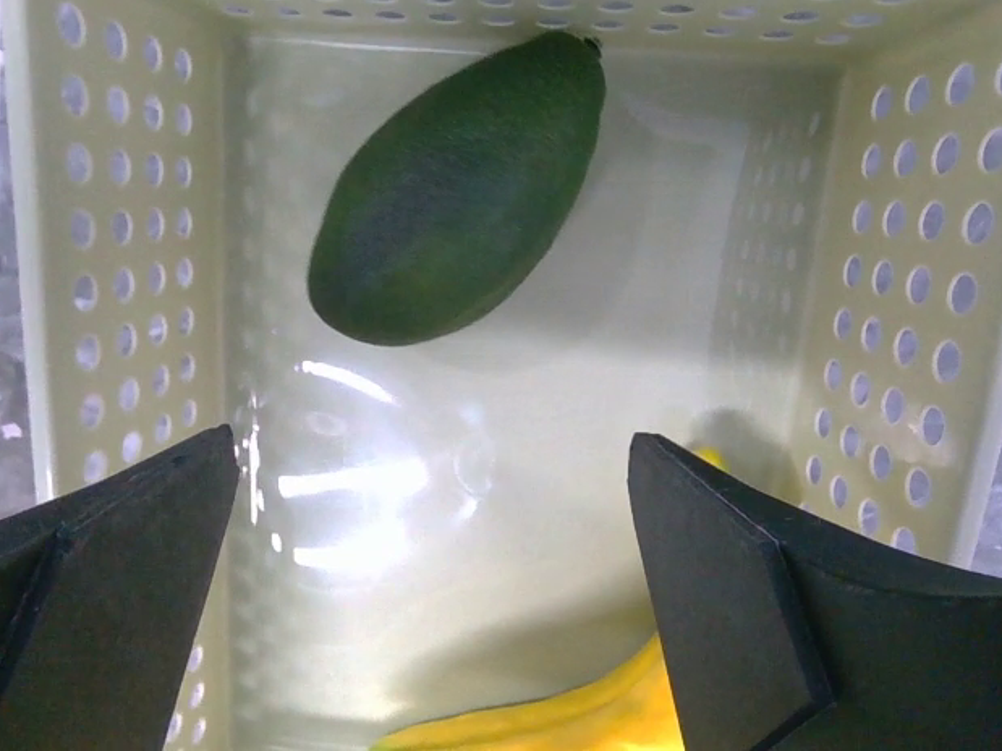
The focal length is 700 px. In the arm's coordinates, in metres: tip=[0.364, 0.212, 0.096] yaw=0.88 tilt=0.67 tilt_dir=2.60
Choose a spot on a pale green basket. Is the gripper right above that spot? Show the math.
Pale green basket: pixel (772, 305)
Spot straight below the gripper: (472, 363)
Offset right in the picture ≈ 0.094 m
Offset up in the picture ≈ 0.020 m
Picture right, in the arm's axes = (cos(yaw), sin(yaw)) = (cos(0.88), sin(0.88)) = (0.637, 0.771)
Picture up, in the arm's axes = (-sin(yaw), cos(yaw)) = (-0.771, 0.637)
Move = offset right × picture right + offset up × picture up = 0.094 × (0.637, 0.771) + 0.020 × (-0.771, 0.637) = (0.044, 0.085) m
Target = tip + move = (0.364, 0.212) + (0.044, 0.085) = (0.408, 0.297) m
Length of the move = √(0.044² + 0.085²) = 0.096 m
Lined up (within 0.02 m)? 0.096 ≥ 0.02, so no
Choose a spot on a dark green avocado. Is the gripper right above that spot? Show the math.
Dark green avocado: pixel (458, 183)
Spot straight below the gripper: (472, 363)
Offset right in the picture ≈ 0.000 m
Offset up in the picture ≈ 0.056 m
Picture right, in the arm's axes = (cos(yaw), sin(yaw)) = (cos(0.88), sin(0.88)) = (0.637, 0.771)
Picture up, in the arm's axes = (-sin(yaw), cos(yaw)) = (-0.771, 0.637)
Move = offset right × picture right + offset up × picture up = 0.000 × (0.637, 0.771) + 0.056 × (-0.771, 0.637) = (-0.043, 0.036) m
Target = tip + move = (0.364, 0.212) + (-0.043, 0.036) = (0.321, 0.248) m
Length of the move = √((-0.043)² + 0.036²) = 0.056 m
Lined up (within 0.02 m)? 0.056 ≥ 0.02, so no
